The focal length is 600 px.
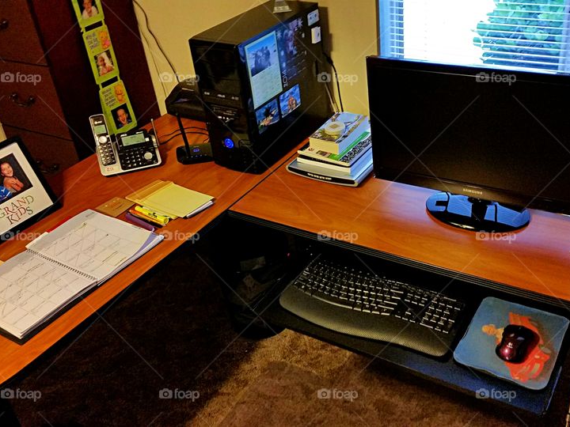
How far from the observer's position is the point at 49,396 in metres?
2.20

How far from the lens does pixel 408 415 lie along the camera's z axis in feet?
6.39

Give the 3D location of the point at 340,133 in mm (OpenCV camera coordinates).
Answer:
(183, -263, 1955)

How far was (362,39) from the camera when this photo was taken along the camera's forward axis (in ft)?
7.01

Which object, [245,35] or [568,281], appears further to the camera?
[245,35]

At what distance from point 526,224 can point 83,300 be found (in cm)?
120

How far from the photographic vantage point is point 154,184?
2014 mm

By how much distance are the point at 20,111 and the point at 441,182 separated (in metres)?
1.84

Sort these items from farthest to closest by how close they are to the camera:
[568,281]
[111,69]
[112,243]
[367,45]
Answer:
[111,69] > [367,45] > [112,243] > [568,281]

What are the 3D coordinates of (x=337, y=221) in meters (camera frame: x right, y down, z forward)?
(0.15, 0.02, 1.73)

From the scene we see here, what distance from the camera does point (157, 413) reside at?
2074 millimetres

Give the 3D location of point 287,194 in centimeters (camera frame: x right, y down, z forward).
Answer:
(1, -6, 190)

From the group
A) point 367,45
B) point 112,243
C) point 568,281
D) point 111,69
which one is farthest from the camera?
point 111,69

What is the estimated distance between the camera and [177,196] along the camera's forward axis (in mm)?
1930

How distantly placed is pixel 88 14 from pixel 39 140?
0.59m

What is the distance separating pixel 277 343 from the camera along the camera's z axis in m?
2.29

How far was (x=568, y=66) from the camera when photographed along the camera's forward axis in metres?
1.88

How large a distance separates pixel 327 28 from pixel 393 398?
1.33m

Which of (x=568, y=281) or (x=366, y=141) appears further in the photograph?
(x=366, y=141)

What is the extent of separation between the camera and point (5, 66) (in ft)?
8.20

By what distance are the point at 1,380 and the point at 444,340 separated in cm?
109

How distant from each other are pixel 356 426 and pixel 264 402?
0.33 meters

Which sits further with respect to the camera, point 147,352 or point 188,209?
point 147,352
